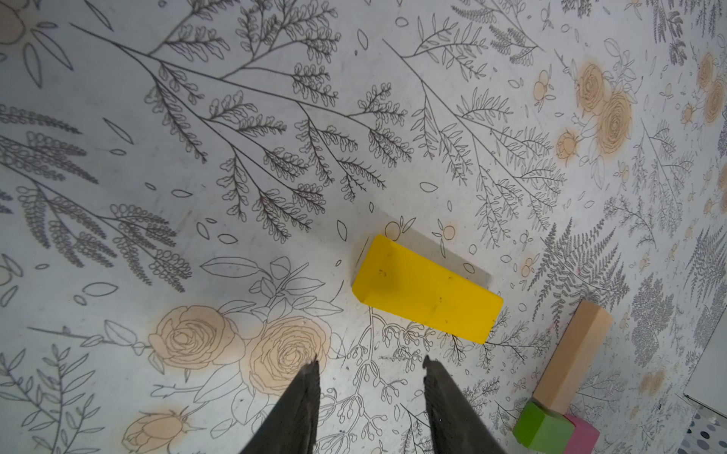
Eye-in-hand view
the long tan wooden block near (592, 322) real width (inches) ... 1.2
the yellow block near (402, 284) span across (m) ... 0.029
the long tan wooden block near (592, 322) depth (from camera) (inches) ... 8.0
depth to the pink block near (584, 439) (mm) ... 244
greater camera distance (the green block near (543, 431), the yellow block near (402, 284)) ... green block
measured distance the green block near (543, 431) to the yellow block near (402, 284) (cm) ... 19.8
